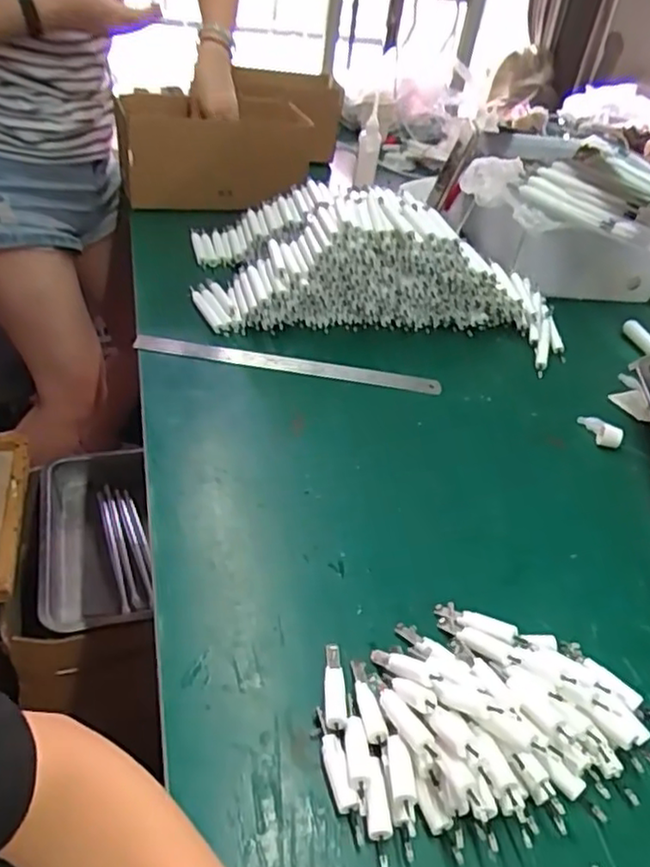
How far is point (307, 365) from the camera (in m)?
0.710
